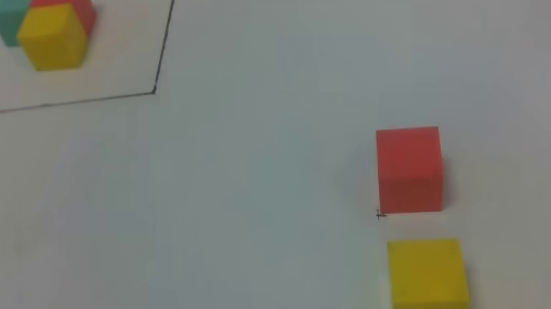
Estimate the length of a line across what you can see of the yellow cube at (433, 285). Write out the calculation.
True size ≈ 4.0 cm
Edge pixels: (392, 289), (467, 283)
Apparent size = √((467 − 392)² + (289 − 283)²) = 75 px
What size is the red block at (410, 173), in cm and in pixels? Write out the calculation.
True size ≈ 5.4 cm
Edge pixels: (408, 129), (412, 212)
Apparent size = √((412 − 408)² + (212 − 129)²) = 83 px
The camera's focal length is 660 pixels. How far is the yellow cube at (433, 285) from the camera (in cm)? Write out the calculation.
Depth = focal length × true size ÷ apparent size = 660 × 4.0 ÷ 75 = 35.2 cm
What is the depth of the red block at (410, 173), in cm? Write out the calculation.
Depth = focal length × true size ÷ apparent size = 660 × 5.4 ÷ 83 = 42.9 cm
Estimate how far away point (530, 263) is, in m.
0.398
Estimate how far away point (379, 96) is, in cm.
50.8
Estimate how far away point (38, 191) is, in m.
0.500
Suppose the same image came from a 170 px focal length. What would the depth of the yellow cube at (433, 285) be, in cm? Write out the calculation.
Depth = focal length × true size ÷ apparent size = 170 × 4.0 ÷ 75 = 9.1 cm
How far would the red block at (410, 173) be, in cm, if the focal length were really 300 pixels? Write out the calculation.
Depth = focal length × true size ÷ apparent size = 300 × 5.4 ÷ 83 = 19.5 cm
